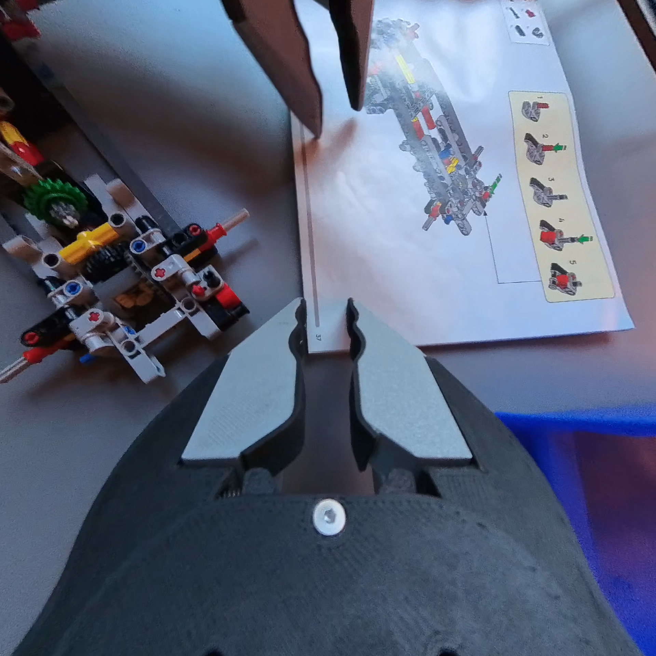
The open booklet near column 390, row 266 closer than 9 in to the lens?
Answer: Yep
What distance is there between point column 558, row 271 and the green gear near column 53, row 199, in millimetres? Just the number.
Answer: 271
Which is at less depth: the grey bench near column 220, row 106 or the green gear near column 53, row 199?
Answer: green gear
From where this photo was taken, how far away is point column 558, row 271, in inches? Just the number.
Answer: 6.8
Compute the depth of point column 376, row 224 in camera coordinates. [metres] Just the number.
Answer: 0.165
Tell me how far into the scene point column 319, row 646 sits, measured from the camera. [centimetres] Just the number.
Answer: 3.7
